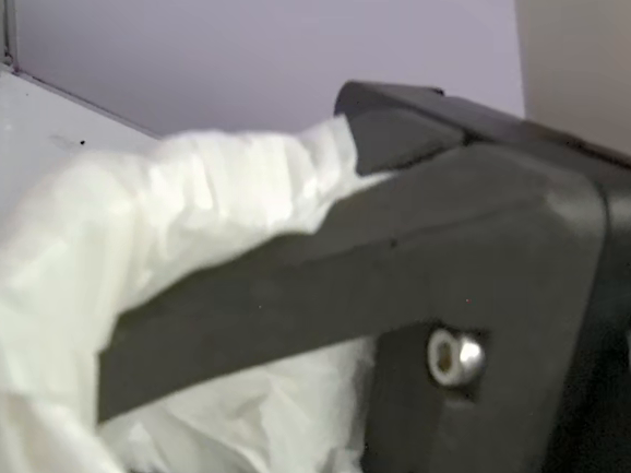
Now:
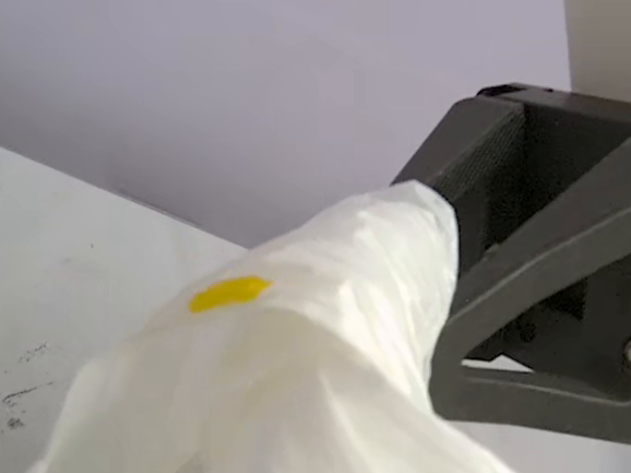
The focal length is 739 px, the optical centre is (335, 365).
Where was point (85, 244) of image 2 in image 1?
hidden
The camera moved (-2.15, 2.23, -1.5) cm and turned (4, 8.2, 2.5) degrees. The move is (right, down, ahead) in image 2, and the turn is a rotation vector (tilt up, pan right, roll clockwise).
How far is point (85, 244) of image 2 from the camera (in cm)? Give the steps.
In image 1: hidden, so can't triangulate
Estimated depth: about 56.2 cm
